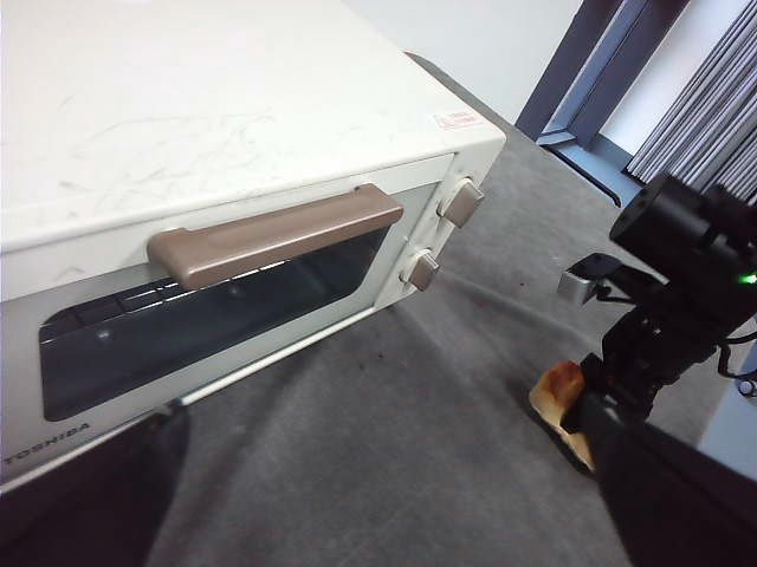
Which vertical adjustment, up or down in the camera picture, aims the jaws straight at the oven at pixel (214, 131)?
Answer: up
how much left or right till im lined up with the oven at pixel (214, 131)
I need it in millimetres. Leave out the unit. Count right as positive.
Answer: -84
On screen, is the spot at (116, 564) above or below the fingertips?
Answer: below
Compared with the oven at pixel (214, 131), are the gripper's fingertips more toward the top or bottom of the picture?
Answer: bottom
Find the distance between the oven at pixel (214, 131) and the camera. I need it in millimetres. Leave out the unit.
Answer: 259
